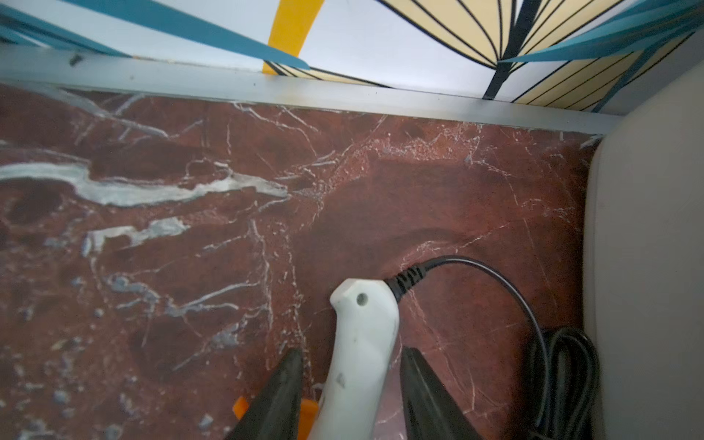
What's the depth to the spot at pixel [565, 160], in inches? approx. 6.7 in
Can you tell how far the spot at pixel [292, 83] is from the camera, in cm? approx. 15.4 cm
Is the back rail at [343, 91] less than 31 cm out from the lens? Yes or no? yes
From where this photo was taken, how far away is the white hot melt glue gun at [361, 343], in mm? approx. 93 mm
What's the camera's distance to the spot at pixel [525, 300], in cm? approx. 14.0 cm
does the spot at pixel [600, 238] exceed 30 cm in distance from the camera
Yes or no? no
